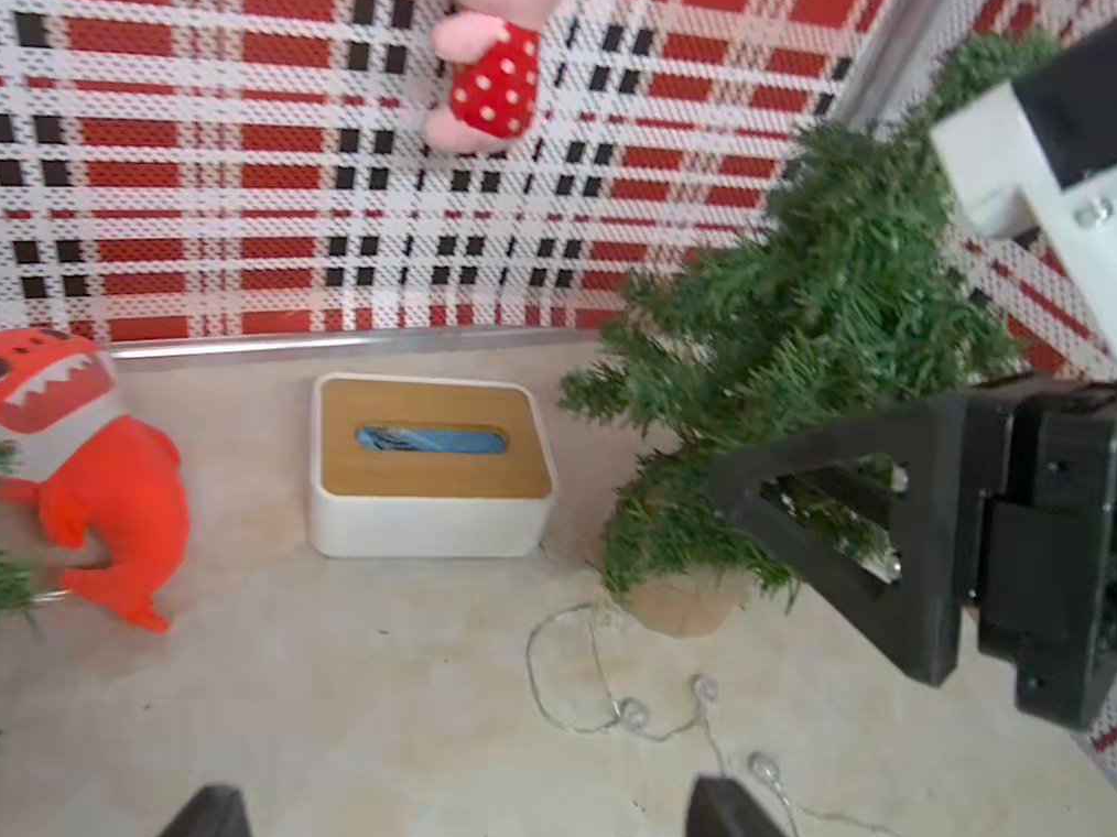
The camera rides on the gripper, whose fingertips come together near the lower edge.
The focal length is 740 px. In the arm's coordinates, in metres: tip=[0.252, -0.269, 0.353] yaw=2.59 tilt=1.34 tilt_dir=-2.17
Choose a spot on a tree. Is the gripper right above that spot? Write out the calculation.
Tree: at (801, 328)
Going straight down, the gripper lands: below the image
Gap right in the image ~ 0.205 m
Gap up in the image ~ 0.288 m
Image right, in the arm's axes = (cos(yaw), sin(yaw)) = (cos(2.59), sin(2.59)) = (-0.852, 0.524)
Image up, in the arm's axes = (-sin(yaw), cos(yaw)) = (-0.524, -0.852)
Move = gap right * image right + gap up * image up = 0.205 * (-0.852, 0.524) + 0.288 * (-0.524, -0.852) = (-0.326, -0.138) m
New position = tip + move = (0.252, -0.269) + (-0.326, -0.138) = (-0.074, -0.407) m
Distance to move = sqrt((-0.326)**2 + (-0.138)**2) = 0.354 m
Lined up (within 0.02 m)? 0.354 >= 0.02, so no
